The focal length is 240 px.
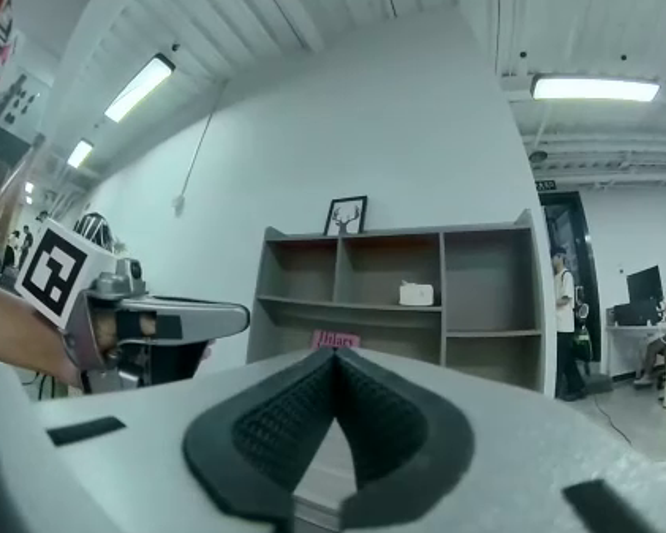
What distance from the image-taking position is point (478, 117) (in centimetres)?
75.9

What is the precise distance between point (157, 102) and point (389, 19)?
8.182 ft

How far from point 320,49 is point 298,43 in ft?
1.109

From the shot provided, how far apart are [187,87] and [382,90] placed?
2101 millimetres

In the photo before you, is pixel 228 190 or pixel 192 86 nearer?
pixel 228 190

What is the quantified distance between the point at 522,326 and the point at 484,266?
21.7cm

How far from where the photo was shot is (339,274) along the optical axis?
0.732m

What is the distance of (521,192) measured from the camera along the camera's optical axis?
65.7cm

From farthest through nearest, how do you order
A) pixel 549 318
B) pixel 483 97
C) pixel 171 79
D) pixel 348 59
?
pixel 171 79, pixel 348 59, pixel 483 97, pixel 549 318

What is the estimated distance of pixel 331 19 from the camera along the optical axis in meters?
1.159

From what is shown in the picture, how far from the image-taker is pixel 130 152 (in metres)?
2.487

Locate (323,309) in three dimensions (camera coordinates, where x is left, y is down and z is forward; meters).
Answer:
(0.034, 0.155, 0.861)

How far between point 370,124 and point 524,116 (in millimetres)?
1864

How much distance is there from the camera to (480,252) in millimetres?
689

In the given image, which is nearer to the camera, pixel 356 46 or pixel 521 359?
pixel 521 359

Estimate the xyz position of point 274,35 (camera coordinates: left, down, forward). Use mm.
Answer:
(472, -1778, 1317)

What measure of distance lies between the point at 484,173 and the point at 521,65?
1.665m

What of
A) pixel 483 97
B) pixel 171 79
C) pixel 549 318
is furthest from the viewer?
pixel 171 79

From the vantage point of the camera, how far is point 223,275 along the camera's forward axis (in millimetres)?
1139

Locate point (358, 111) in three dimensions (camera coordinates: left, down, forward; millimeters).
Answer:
(-125, -756, 1012)

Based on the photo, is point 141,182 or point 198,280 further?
point 141,182

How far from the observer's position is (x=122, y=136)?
7.805ft

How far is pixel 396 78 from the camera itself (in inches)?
37.95
